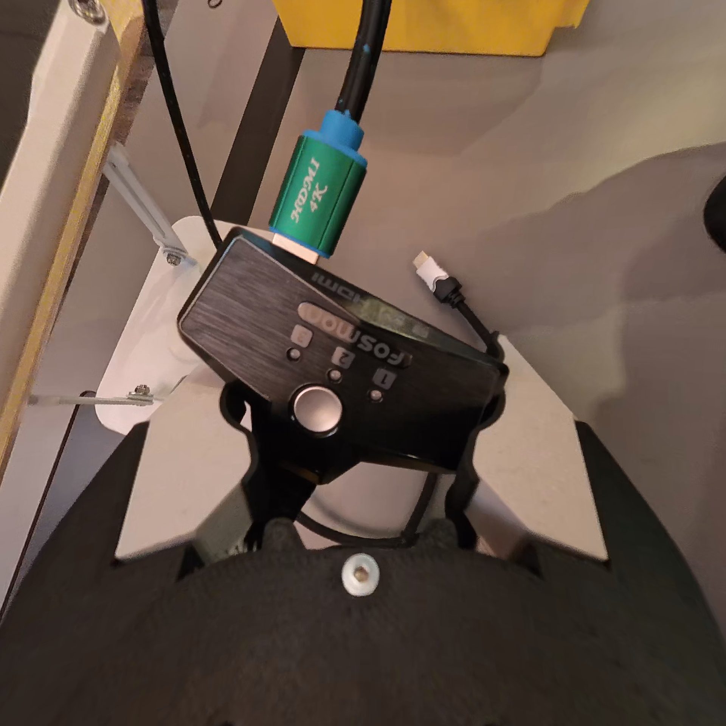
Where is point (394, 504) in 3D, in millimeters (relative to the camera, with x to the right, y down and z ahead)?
(25, 113, 243)

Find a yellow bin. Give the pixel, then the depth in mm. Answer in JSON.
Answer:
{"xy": [412, 27], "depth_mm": 292}

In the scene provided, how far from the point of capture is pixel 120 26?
152mm

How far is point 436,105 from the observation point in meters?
0.301

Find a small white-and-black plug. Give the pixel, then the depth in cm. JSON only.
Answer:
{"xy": [432, 275], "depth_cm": 25.6}

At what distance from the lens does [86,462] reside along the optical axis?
291mm

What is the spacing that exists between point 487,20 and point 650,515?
1.315ft

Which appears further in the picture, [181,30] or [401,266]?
[181,30]

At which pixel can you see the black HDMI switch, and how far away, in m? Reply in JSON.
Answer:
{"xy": [334, 353], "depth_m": 0.086}

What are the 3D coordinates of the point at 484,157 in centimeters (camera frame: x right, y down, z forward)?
(11.3, -19.1, 28.4)

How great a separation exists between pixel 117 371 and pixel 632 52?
56.9 centimetres

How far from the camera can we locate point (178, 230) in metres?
0.318

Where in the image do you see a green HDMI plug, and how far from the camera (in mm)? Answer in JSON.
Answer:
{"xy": [314, 196], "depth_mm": 79}

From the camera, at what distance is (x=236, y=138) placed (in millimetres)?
332

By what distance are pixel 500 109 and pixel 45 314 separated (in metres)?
0.382

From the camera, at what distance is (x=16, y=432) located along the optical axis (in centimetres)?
12.9

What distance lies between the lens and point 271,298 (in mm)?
84

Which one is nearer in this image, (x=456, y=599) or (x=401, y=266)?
(x=456, y=599)

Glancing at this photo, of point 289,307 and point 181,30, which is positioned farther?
point 181,30

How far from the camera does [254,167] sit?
322 millimetres

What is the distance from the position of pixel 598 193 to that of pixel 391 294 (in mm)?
196
